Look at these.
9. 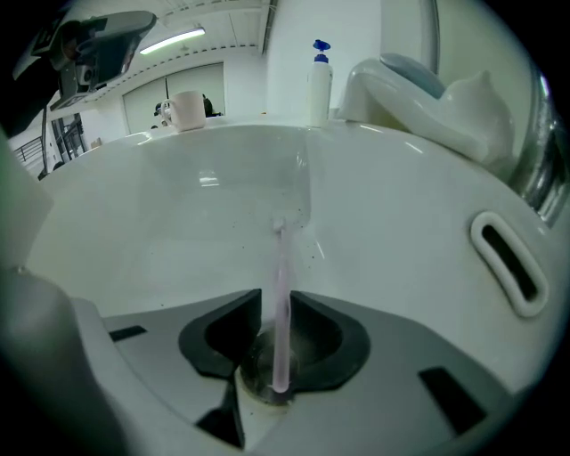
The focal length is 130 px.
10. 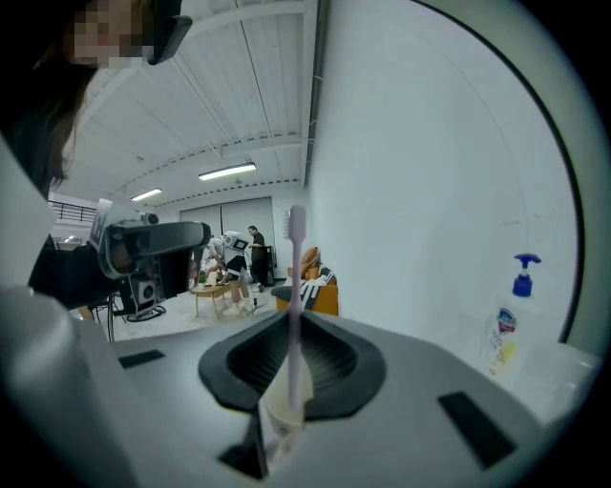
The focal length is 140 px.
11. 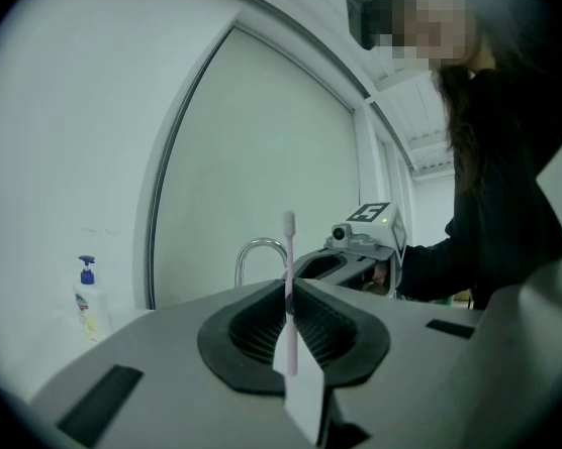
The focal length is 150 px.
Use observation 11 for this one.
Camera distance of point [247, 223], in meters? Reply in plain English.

The z-distance from the camera to point [247, 223] is 0.68 meters.

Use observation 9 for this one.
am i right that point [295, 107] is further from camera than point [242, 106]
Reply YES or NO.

NO

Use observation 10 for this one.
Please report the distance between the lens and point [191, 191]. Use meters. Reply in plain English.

The distance between the camera and point [191, 191] comes out to 3.56 meters.

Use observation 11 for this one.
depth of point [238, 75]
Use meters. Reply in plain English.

Point [238, 75] lies at roughly 0.64 meters from the camera.

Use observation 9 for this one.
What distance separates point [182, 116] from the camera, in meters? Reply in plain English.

Seen from the camera, point [182, 116] lies at a depth of 0.22 meters.

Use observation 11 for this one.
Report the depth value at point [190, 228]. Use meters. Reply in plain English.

The range from the camera to point [190, 228] is 0.53 meters.

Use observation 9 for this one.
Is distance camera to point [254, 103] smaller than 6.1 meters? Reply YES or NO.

YES

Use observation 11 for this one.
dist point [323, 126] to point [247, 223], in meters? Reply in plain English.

The real-world distance between point [323, 126] and point [247, 223] is approximately 1.06 meters.

